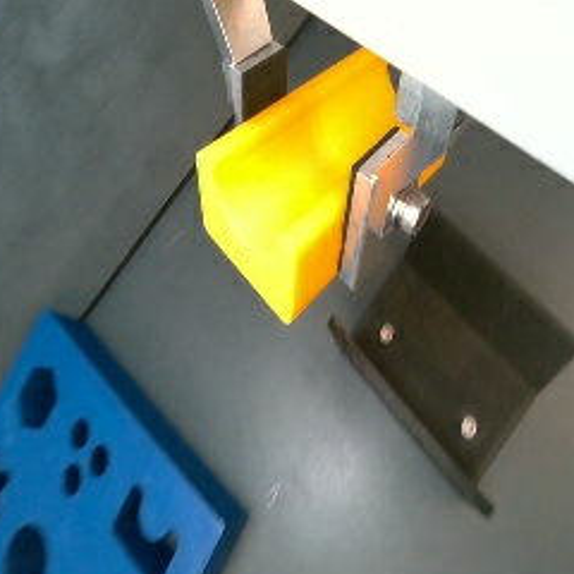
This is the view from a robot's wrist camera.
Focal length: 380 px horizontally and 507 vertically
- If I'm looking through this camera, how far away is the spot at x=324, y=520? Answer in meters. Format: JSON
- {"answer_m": 0.287}
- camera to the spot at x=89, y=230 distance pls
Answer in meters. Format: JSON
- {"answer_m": 0.365}
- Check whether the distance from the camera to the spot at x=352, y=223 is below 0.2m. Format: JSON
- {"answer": true}
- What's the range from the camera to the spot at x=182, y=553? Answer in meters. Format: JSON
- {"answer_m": 0.259}
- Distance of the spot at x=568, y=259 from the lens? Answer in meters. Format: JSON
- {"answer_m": 0.283}
